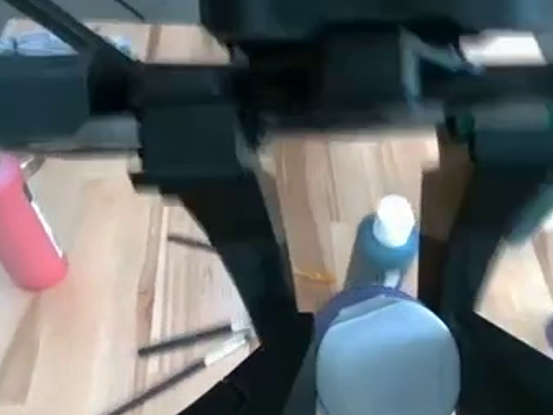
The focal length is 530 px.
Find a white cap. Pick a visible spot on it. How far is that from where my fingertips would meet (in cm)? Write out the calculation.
Where the fingertips would meet: at (390, 329), depth: about 10.9 cm
White cap: at (396, 217), depth: about 38.1 cm
Forward = object depth - fingertip depth = 38.1 - 10.9 = 27.2 cm
Right of the fingertips: about 3.1 cm
Down from the fingertips: about -3.4 cm
Straight-line distance = sqrt(forward^2 + right^2 + down^2) = sqrt(27.2^2 + 3.1^2 + (-3.4)^2) = 27.6 cm
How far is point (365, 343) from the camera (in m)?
0.097
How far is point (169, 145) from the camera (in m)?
0.116
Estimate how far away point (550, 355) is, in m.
0.513
